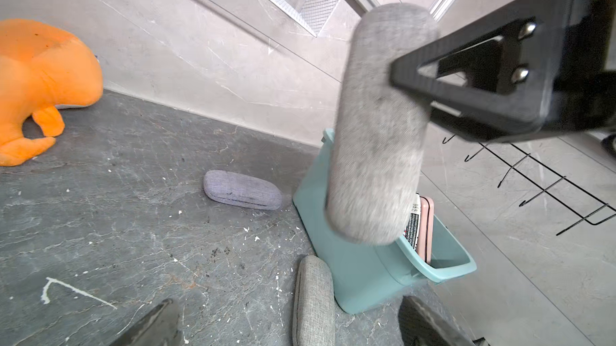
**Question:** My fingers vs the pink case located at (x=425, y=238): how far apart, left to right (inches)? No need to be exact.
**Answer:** Probably 10 in right.

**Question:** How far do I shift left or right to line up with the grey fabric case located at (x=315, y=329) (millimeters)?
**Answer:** 33 mm right, roughly.

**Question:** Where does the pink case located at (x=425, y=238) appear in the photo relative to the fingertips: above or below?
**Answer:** The pink case located at (x=425, y=238) appears above the fingertips in the photo.

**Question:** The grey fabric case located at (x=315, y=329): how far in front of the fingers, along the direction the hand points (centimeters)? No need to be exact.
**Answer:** About 13 cm.

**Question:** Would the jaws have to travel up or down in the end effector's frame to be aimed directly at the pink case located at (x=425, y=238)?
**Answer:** You'd move down.

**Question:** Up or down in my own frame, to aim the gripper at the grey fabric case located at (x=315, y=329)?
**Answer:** It's down in the gripper's frame.

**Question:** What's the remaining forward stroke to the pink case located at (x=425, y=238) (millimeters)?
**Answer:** The pink case located at (x=425, y=238): 268 mm.

